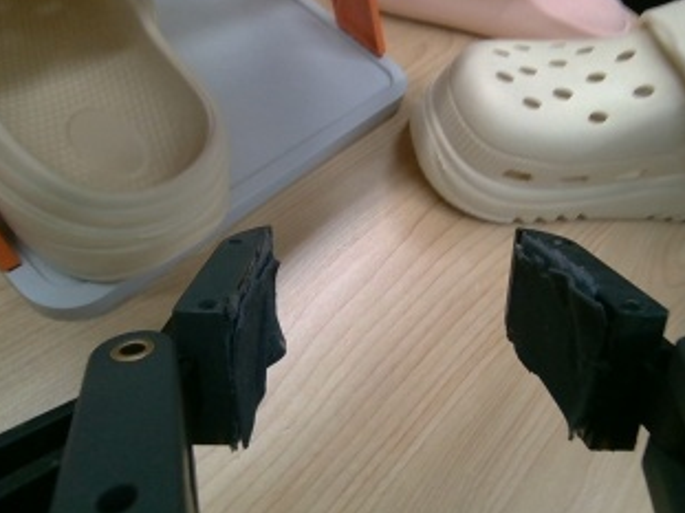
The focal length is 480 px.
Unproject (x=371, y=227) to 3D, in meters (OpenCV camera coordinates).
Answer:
(0.015, -0.015, 0.250)

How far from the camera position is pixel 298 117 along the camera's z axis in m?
0.263

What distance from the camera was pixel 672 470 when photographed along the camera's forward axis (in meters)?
0.066

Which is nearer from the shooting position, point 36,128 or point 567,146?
point 36,128

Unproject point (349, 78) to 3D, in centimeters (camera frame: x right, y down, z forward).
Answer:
(0.4, -10.8, 28.9)

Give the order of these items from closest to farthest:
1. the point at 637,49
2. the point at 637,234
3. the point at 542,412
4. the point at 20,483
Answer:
1. the point at 20,483
2. the point at 542,412
3. the point at 637,49
4. the point at 637,234

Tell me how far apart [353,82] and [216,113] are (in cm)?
13.0

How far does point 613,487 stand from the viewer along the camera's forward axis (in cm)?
21.1

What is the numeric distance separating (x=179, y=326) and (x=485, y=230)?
0.224m

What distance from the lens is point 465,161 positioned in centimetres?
24.1

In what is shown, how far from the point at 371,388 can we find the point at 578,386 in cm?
13.5

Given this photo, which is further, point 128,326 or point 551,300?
point 128,326

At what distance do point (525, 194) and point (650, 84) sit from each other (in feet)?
0.259

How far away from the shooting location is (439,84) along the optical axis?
0.828ft

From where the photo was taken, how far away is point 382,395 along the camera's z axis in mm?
207

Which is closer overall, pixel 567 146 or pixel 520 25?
pixel 567 146

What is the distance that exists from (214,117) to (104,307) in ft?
0.290

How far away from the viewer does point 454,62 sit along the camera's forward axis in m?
0.245

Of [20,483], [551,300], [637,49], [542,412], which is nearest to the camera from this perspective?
[20,483]

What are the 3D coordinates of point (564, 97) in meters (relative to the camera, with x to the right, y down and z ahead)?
(0.113, -0.081, 0.241)

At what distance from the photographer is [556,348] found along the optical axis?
0.287 ft

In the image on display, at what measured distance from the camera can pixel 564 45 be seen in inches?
10.47

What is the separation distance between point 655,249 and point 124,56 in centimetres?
31.2
